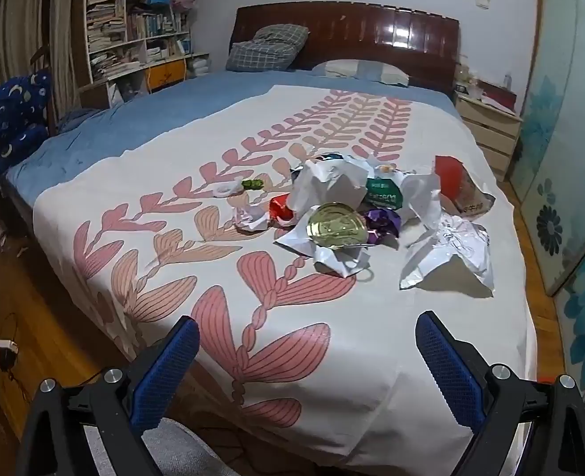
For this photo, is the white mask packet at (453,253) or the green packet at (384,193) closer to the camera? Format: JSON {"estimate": "white mask packet"}
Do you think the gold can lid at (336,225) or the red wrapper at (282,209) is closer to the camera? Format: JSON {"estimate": "gold can lid"}
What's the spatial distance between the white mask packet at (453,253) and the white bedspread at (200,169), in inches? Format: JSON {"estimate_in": 17.3}
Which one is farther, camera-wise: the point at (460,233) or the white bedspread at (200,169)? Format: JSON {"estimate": "white bedspread at (200,169)"}
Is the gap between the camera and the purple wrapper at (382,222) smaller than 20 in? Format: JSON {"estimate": true}
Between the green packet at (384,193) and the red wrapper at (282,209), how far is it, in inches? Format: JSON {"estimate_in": 4.6}
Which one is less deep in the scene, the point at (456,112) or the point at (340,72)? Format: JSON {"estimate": "point at (456,112)"}
